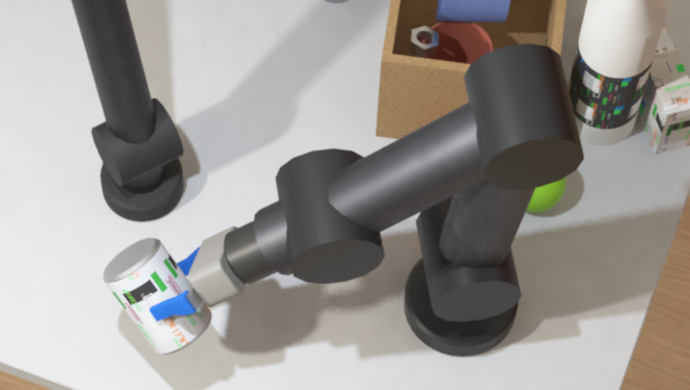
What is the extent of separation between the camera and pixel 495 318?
92.99 inches

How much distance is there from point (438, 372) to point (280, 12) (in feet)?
1.700

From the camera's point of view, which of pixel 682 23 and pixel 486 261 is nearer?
pixel 486 261

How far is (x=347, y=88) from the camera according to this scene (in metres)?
2.544

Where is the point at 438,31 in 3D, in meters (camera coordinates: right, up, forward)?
(0.111, 0.195, 2.491)

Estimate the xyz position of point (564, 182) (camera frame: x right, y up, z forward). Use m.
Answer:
(0.255, 0.015, 2.434)

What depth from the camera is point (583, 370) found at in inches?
93.41

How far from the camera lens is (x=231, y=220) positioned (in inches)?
96.58

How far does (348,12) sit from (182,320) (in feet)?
1.767

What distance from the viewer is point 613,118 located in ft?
8.059

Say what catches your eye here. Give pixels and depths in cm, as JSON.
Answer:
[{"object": "can", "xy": [152, 285], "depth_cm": 222.0}]

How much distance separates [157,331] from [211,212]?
255 millimetres

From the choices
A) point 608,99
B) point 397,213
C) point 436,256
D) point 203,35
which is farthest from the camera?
point 203,35

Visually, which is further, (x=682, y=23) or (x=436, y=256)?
(x=682, y=23)

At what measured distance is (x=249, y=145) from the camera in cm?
250.2

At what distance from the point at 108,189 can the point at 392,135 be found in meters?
0.346

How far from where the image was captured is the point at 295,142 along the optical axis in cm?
250.6

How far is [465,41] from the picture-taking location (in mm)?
2518
